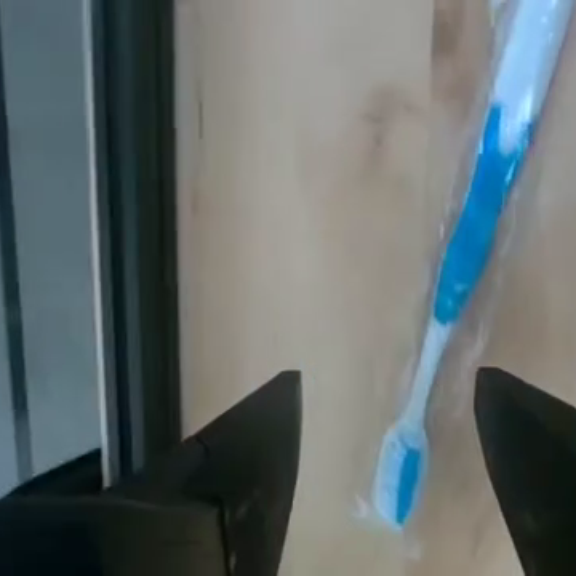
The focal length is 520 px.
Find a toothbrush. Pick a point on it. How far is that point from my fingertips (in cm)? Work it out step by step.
Where the fingertips would meet: pixel (395, 383), depth ≈ 11.0 cm
Toothbrush: pixel (533, 42), depth ≈ 13.5 cm
Ahead = object depth − fingertip depth = 13.5 − 11.0 = 2.5 cm
Right of the fingertips ≈ 3.9 cm
Down from the fingertips ≈ -8.5 cm
Straight-line distance = √(ahead² + right² + down²) = √(2.5² + 3.9² + (-8.5)²) = 9.7 cm
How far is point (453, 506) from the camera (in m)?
0.164
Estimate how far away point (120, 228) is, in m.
0.187
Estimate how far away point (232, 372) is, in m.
0.192
